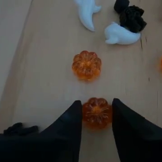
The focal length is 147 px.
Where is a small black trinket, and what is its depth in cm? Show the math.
Pixel: (19, 129)
Edges: (6, 129), (38, 129)
Span in pixels = 38 − 6 = 32 px
True span ≈ 2.0 cm
Distance = focal length × true span ÷ span in pixels = 147 × 2.0 ÷ 32 = 9.2 cm
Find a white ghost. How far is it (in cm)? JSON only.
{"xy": [119, 34], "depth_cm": 11.6}
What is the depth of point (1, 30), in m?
0.13
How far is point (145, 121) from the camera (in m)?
0.07
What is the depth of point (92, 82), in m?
0.11
